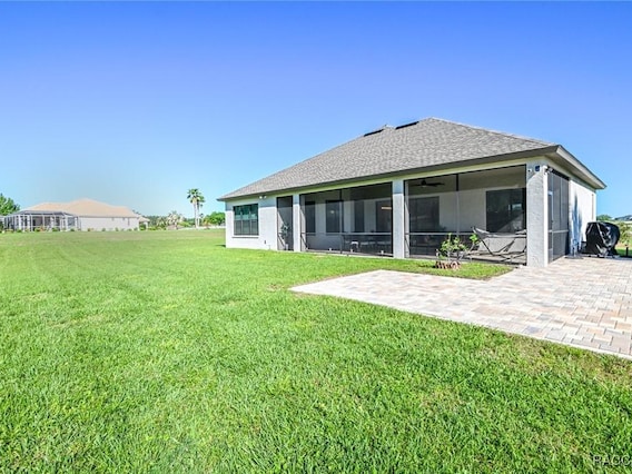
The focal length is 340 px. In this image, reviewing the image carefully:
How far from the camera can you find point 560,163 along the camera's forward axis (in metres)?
9.91

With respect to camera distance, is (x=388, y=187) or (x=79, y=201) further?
(x=79, y=201)

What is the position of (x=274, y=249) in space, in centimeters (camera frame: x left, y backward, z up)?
(208, -1693, -64)

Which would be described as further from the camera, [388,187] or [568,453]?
[388,187]

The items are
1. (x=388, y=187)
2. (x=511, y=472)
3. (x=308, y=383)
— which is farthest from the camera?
(x=388, y=187)

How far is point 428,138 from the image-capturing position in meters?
13.6

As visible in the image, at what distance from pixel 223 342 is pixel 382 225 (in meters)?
12.6

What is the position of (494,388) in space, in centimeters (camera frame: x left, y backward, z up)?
(-136, -254, -115)

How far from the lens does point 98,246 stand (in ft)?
67.5

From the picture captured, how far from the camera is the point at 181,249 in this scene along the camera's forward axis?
1794 centimetres

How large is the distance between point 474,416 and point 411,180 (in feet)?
36.2

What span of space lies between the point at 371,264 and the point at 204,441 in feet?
28.2

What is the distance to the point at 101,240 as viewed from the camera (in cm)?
2648

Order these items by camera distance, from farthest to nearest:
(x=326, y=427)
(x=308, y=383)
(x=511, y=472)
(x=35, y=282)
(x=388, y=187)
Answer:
(x=388, y=187)
(x=35, y=282)
(x=308, y=383)
(x=326, y=427)
(x=511, y=472)

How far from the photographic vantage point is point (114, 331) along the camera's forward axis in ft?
13.8

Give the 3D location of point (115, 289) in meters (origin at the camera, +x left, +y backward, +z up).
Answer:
(4.11, -6.93, -1.08)

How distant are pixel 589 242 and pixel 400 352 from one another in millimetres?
11863

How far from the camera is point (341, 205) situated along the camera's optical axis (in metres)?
15.2

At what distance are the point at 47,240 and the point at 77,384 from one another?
30.7 metres

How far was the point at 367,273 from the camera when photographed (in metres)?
8.56

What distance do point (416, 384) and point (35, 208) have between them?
296ft

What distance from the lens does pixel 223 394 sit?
256 centimetres

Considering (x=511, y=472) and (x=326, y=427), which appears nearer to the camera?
(x=511, y=472)
